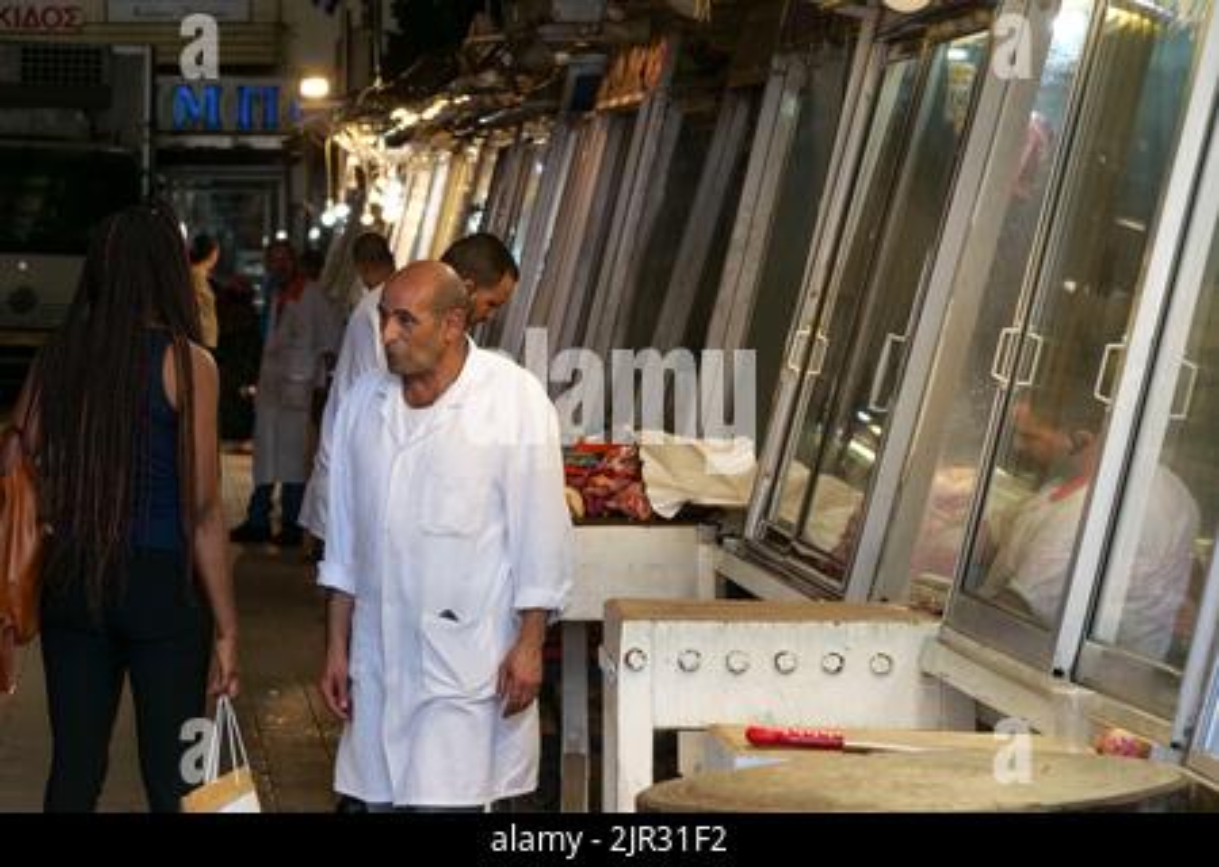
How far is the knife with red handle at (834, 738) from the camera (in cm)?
549.6
